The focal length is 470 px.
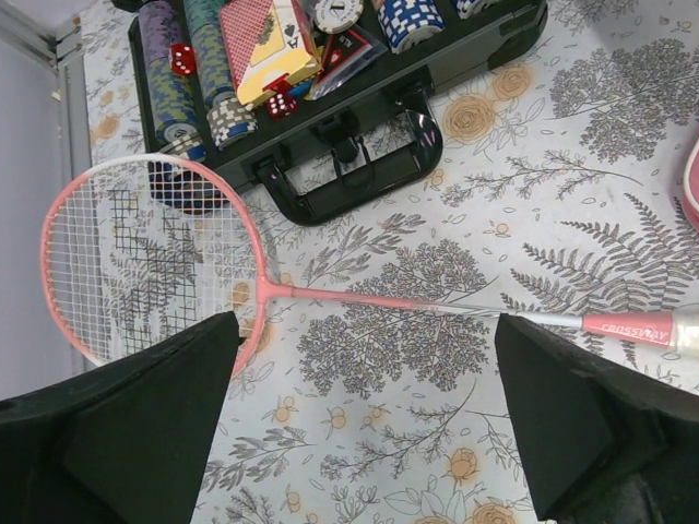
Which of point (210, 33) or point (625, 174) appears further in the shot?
point (210, 33)

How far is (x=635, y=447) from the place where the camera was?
0.228 feet

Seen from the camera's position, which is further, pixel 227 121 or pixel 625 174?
pixel 227 121

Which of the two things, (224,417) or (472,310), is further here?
(224,417)

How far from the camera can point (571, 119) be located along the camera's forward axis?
323mm

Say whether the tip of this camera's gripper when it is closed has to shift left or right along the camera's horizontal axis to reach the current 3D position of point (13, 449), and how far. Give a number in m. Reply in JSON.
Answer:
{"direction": "left", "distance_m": 0.047}

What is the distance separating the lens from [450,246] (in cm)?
33.7

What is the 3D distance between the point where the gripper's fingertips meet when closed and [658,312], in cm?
19.7

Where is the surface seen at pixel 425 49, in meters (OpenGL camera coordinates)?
(0.052, 0.146, -0.321)

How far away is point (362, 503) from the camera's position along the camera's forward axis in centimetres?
32.1

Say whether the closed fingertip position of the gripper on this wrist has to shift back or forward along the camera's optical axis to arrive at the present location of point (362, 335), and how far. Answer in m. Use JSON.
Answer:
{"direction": "forward", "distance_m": 0.200}

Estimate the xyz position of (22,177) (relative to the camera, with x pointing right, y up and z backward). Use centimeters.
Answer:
(-37.6, 9.7, -55.5)

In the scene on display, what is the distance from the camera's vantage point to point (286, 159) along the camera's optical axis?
1.183ft

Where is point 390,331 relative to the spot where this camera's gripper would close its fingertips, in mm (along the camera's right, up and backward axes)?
(25, -30, -192)

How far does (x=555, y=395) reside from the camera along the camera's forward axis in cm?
10.0

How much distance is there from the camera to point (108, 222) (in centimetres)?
48.6

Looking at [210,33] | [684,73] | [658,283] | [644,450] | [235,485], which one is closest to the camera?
[644,450]

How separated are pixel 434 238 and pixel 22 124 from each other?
53.4cm

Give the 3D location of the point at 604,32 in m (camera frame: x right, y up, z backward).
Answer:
(0.183, 0.165, -0.328)

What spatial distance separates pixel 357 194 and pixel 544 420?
0.267 meters

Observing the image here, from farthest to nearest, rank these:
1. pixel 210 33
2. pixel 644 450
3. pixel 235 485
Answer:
pixel 210 33
pixel 235 485
pixel 644 450

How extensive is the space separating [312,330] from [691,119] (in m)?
0.298

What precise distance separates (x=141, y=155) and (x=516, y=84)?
29.6 centimetres

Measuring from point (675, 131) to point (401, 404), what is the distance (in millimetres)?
257

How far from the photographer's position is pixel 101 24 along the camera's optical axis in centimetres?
56.9

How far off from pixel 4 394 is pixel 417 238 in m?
0.413

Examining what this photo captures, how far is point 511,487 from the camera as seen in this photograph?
286mm
